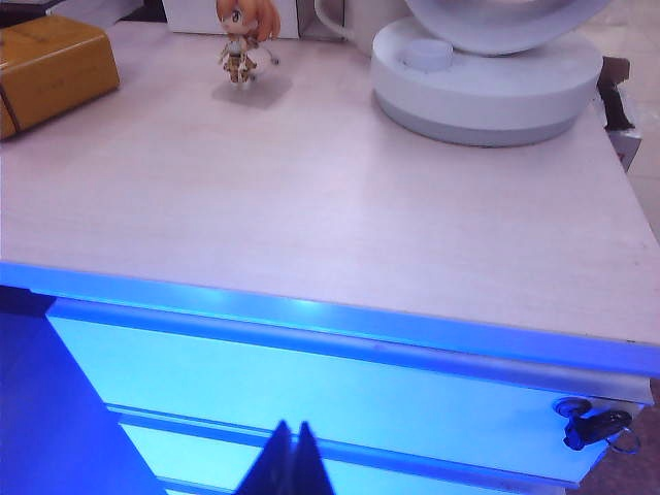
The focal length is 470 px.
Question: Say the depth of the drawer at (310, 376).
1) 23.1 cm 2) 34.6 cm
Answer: 2) 34.6 cm

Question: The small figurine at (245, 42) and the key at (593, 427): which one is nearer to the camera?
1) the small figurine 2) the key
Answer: 2) the key

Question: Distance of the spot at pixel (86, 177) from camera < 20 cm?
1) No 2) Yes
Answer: 1) No

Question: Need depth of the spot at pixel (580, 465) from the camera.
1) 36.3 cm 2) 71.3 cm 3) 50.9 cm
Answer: 1) 36.3 cm

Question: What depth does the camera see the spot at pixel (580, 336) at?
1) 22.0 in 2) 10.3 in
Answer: 2) 10.3 in

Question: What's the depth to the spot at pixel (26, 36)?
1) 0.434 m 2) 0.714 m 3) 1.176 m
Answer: 1) 0.434 m

